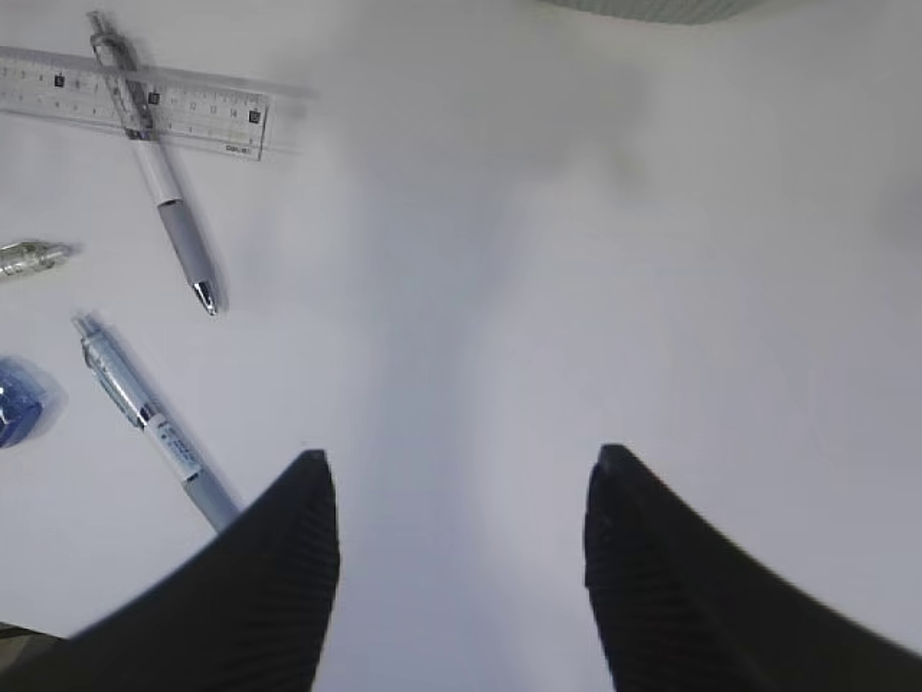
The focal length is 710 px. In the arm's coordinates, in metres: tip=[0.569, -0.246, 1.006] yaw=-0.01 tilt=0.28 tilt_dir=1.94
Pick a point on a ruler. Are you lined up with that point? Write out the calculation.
Ruler: at (203, 114)
Where the gripper would land: (496, 300)
Offset right in the image ≈ -0.133 m
Offset up in the image ≈ 0.084 m
Image right, in the arm's axes = (cos(yaw), sin(yaw)) = (cos(-0.01), sin(-0.01)) = (1.000, -0.010)
Image up, in the arm's axes = (-sin(yaw), cos(yaw)) = (0.010, 1.000)
Move = offset right · image right + offset up · image up = -0.133 · (1.000, -0.010) + 0.084 · (0.010, 1.000) = (-0.132, 0.085) m
Goal = tip + move = (0.569, -0.246) + (-0.132, 0.085) = (0.437, -0.161) m
Length of the move = √((-0.132)² + 0.085²) = 0.157 m
Lined up (within 0.02 m)? 0.157 ≥ 0.02, so no
